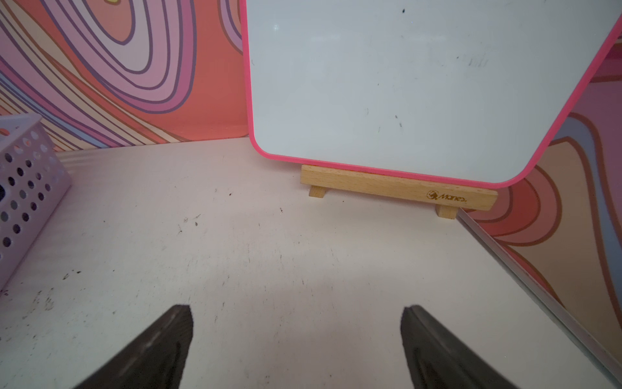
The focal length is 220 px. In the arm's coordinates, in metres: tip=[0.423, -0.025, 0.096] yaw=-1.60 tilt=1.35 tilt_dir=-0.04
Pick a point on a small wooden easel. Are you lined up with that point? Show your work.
Small wooden easel: at (452, 197)
Spot straight below the gripper: (298, 377)
Error right in the image: about 0.156 m
Error up in the image: about 0.134 m
Image right, in the arm's axes = (cos(yaw), sin(yaw)) = (cos(-1.60), sin(-1.60)) = (-0.029, -1.000)
Image up, in the arm's axes = (-sin(yaw), cos(yaw)) = (1.000, -0.029)
Move = error right * image right + error up * image up = 0.156 * (-0.029, -1.000) + 0.134 * (1.000, -0.029) = (0.129, -0.160) m
Goal = tip + move = (0.423, -0.025) + (0.129, -0.160) = (0.552, -0.185) m
Distance to move = sqrt(0.129^2 + (-0.160)^2) = 0.206 m
Lined up (within 0.02 m)? 0.206 >= 0.02, so no
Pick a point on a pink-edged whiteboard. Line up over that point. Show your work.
Pink-edged whiteboard: at (435, 91)
Spot straight below the gripper: (298, 377)
Error right in the image: about 0.114 m
Error up in the image: about 0.164 m
Image right, in the arm's axes = (cos(yaw), sin(yaw)) = (cos(-1.60), sin(-1.60)) = (-0.029, -1.000)
Image up, in the arm's axes = (-sin(yaw), cos(yaw)) = (1.000, -0.029)
Move = error right * image right + error up * image up = 0.114 * (-0.029, -1.000) + 0.164 * (1.000, -0.029) = (0.161, -0.119) m
Goal = tip + move = (0.423, -0.025) + (0.161, -0.119) = (0.584, -0.144) m
Distance to move = sqrt(0.161^2 + (-0.119)^2) = 0.200 m
Lined up already (within 0.02 m)? 0.200 >= 0.02, so no
